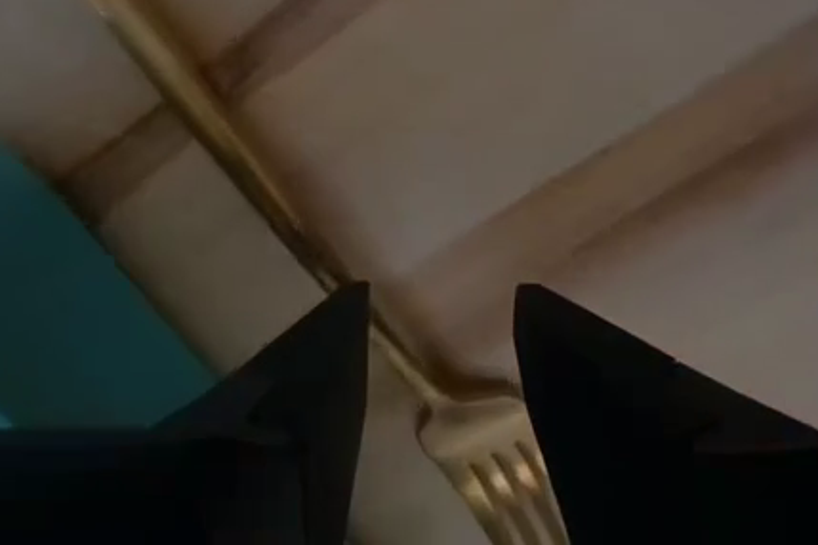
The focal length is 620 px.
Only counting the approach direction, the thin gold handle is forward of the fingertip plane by 1.4 cm.
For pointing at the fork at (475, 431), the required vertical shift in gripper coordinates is down.
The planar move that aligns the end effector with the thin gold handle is 5.3 cm to the left and 4.7 cm up.
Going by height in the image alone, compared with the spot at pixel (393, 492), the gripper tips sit higher.
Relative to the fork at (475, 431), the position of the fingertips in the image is higher.
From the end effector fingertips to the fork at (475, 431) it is 4.0 cm.
